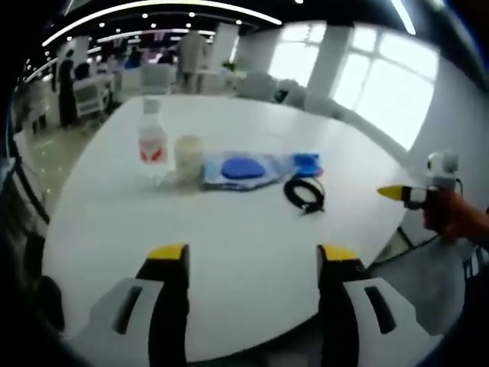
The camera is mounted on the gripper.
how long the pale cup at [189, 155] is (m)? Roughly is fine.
0.10 meters
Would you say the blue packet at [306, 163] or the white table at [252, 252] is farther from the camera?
the blue packet
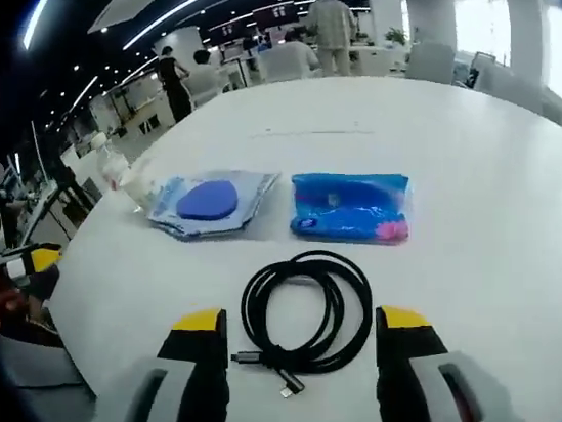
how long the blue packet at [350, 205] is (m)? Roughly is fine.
0.12 meters
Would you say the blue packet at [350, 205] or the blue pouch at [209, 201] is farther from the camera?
the blue pouch
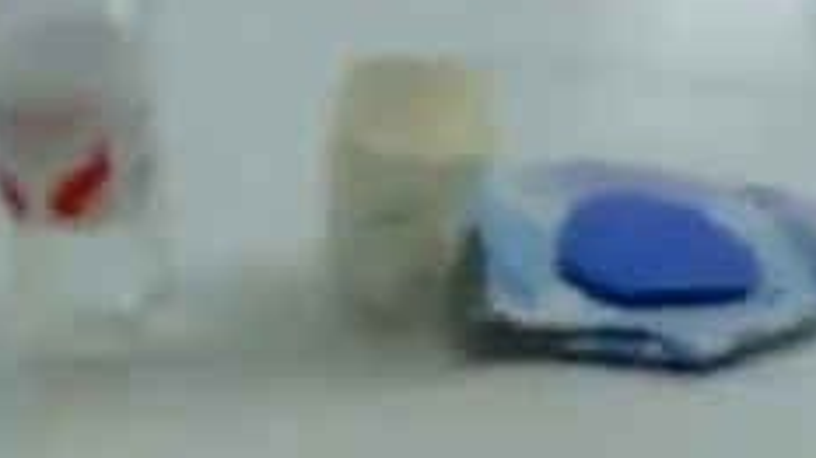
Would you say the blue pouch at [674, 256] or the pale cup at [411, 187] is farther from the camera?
the blue pouch
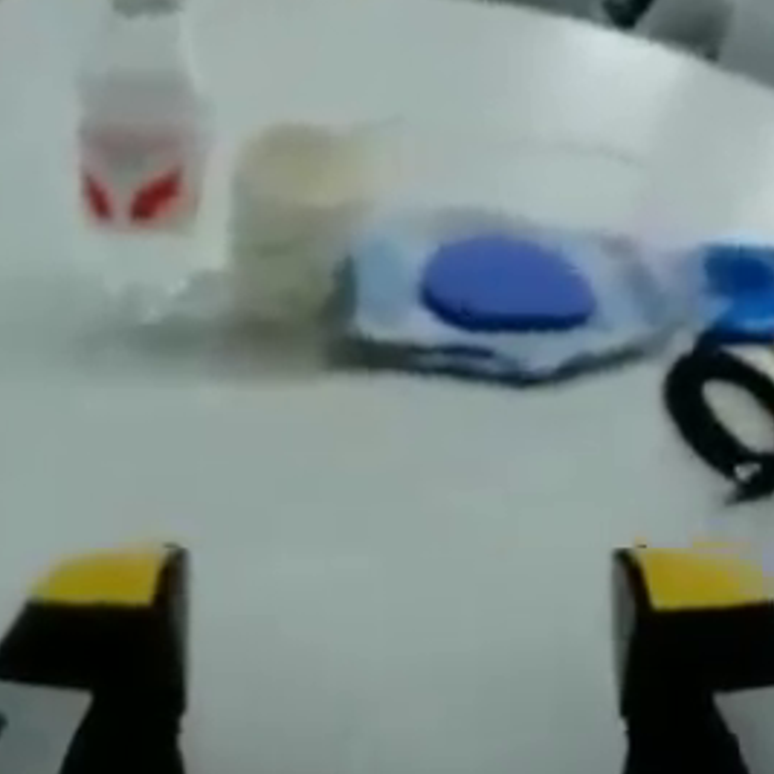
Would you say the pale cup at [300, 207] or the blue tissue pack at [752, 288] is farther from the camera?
the blue tissue pack
